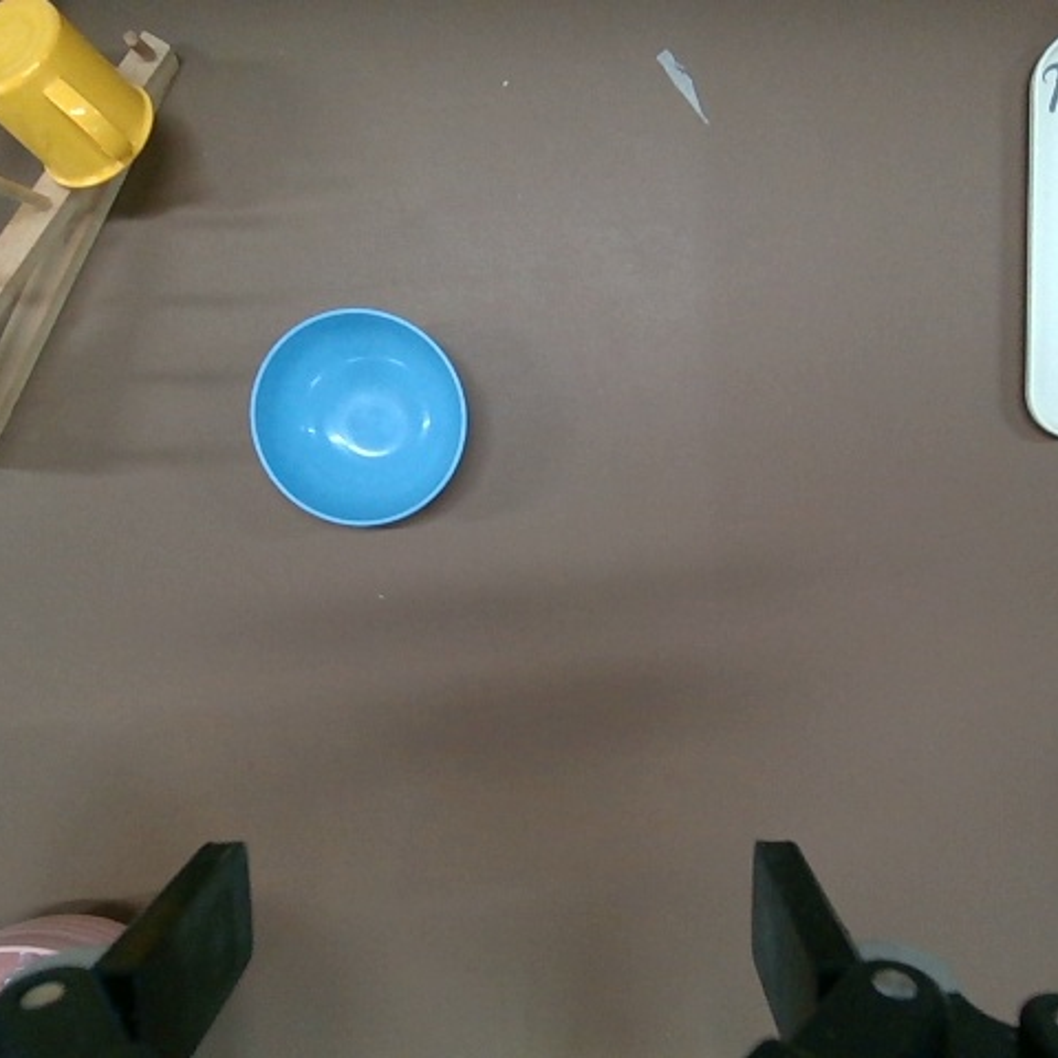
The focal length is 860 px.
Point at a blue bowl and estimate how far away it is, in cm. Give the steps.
Pixel: (355, 419)
Edges: (253, 382), (464, 453)
Apparent span = √((464 − 253)² + (453 − 382)²) = 223 px
Physical span ≈ 13.9 cm
Depth = focal length × physical span ÷ apparent span = 860 × 13.9 ÷ 223 = 53.6 cm
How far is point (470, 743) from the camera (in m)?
0.62
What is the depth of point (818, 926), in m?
0.12
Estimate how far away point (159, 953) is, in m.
0.12
